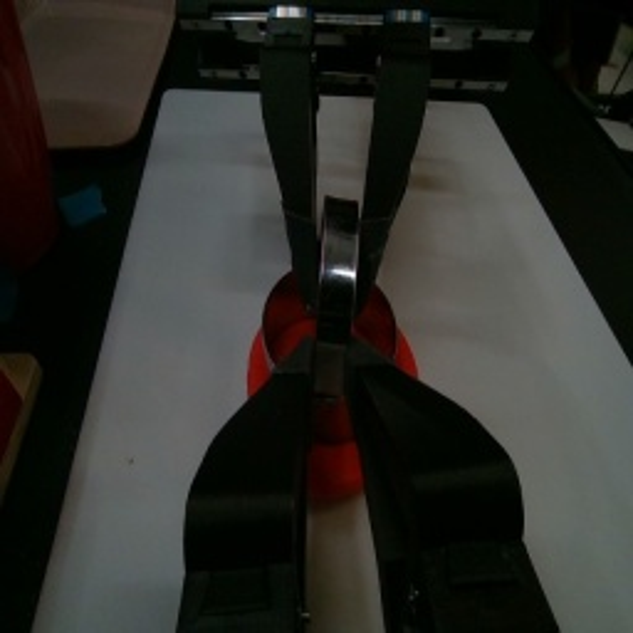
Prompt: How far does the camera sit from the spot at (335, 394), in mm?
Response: Its depth is about 131 millimeters.

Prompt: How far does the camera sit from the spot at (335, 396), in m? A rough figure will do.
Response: 0.13 meters, roughly.

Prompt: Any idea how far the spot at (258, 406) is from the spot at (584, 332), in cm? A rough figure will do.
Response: Best guess: 16 centimeters.

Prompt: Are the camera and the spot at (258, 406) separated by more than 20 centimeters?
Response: No

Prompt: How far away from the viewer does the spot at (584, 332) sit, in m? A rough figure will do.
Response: I'd estimate 0.18 meters.

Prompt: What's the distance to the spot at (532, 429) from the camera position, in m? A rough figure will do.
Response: It's about 0.15 meters away.

